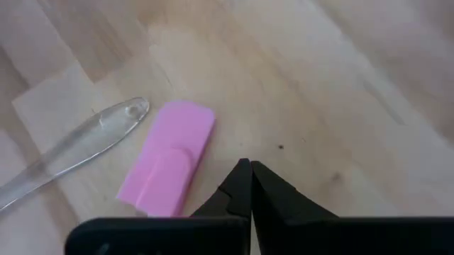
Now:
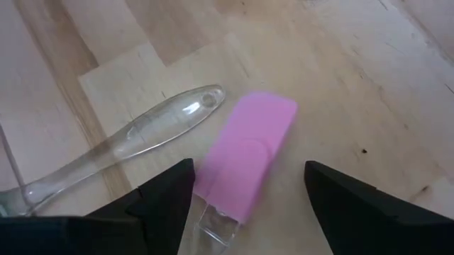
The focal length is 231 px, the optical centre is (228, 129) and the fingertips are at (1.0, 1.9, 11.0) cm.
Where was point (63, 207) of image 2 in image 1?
[6, 225]
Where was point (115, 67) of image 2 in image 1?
[45, 88]
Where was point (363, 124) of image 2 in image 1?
[280, 121]
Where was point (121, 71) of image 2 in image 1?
[52, 91]
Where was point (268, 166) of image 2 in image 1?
[192, 172]
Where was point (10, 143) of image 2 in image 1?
out of view
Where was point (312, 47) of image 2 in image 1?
[231, 51]
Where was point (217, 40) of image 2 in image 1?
[140, 52]
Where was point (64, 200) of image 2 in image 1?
[5, 219]
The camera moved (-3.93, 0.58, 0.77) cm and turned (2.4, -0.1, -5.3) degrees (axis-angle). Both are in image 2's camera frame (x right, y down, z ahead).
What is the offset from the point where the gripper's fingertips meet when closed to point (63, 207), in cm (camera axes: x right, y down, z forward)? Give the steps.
In image 1: (6, 225)
Lens distortion: small
Corrected for the turn = (6, 225) rotated by (-2.4, 0.1, 5.3) degrees = (-5, 215)
Parallax in x = -5 - 63 = -68 px
Pixels from centre = -5 - 228 = -233 px
Depth = (focal length · move right - pixels from centre · move ahead) / parallax = (231 · (-3.93) - (-233) · 0.77) / (-68) = (-907.83 - (-179.41)) / (-68) = -728.42 / (-68) = 10.7 cm
Right of the camera ≈ -7.8 cm
Down from the camera ≈ 3.7 cm
Offset = (right, down, depth) - fingertips = (-7.8, 3.7, 10.7) - (1.0, 1.9, 11.0) = (-8.8, 1.8, -0.3) cm
Between the fingers? no
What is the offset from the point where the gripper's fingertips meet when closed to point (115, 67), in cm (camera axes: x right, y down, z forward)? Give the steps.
In image 1: (45, 88)
Lens distortion: small
Corrected for the turn = (45, 88) rotated by (-2.4, 0.1, 5.3) degrees = (51, 81)
Parallax in x = 51 - 115 = -64 px
Pixels from centre = 51 - 228 = -177 px
Depth = (focal length · move right - pixels from centre · move ahead) / parallax = (231 · (-3.93) - (-177) · 0.77) / (-64) = (-907.83 - (-136.29)) / (-64) = -771.54 / (-64) = 12.1 cm
Right of the camera = (x - centre x) · depth / focal length = (115 - 228) · 12.1 / 231 = -5.9 cm
Down from the camera = (y - centre y) · depth / focal length = (67 - 129) · 12.1 / 231 = -3.2 cm
Offset = (right, down, depth) - fingertips = (-5.9, -3.2, 12.1) - (1.0, 1.9, 11.0) = (-6.9, -5.1, 1.1) cm
Between the fingers? no
